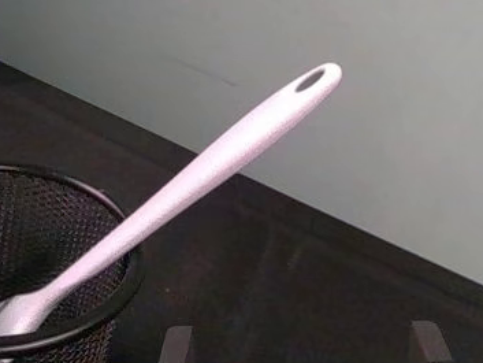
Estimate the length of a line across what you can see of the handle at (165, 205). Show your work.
Real size ≈ 12.8 cm
Edges: (50, 299), (337, 66)
Size in the image = sqrt((337 - 50)^2 + (299 - 66)^2) = 370 px
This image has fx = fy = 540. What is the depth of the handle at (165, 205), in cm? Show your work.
Depth = focal length * real size / size in the image = 540 * 12.8 / 370 = 18.7 cm
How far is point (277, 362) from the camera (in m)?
0.32
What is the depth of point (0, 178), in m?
0.20
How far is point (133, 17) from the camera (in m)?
0.78
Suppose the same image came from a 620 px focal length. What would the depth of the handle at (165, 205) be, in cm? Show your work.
Depth = focal length * real size / size in the image = 620 * 12.8 / 370 = 21.4 cm
